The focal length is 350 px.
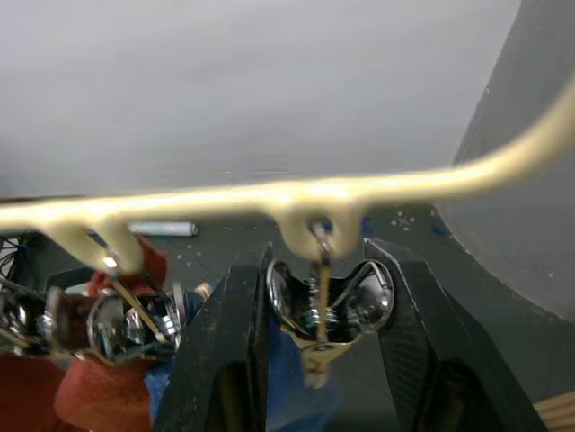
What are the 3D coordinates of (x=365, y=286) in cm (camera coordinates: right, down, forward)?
(1.8, 1.7, 8.4)

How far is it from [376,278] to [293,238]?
0.022 m

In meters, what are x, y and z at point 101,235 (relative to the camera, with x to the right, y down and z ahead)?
(-0.044, 0.004, 0.081)

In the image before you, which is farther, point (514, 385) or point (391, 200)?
point (391, 200)

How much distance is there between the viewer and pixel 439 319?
66 mm

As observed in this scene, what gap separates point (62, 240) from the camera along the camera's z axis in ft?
0.264

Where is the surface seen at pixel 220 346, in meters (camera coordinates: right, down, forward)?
(-0.013, 0.024, 0.064)

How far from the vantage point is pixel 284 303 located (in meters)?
0.082

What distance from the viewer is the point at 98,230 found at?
0.079 meters

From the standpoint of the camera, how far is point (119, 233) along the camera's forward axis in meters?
0.081

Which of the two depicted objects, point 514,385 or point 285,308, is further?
point 285,308

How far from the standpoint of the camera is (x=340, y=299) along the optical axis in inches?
3.38

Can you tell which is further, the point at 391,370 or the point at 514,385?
the point at 391,370

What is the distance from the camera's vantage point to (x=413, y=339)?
0.069 metres

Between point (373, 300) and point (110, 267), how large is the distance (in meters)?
0.065

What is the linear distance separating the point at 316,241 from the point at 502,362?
0.143 feet

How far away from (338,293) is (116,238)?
5.4 centimetres

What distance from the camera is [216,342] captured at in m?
0.065

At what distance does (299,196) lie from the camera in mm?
78

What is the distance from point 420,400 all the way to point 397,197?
4.5cm

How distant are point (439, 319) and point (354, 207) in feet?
0.092
